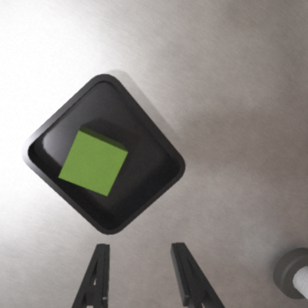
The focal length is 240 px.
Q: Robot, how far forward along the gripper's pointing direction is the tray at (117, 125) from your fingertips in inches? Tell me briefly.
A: About 8 inches.
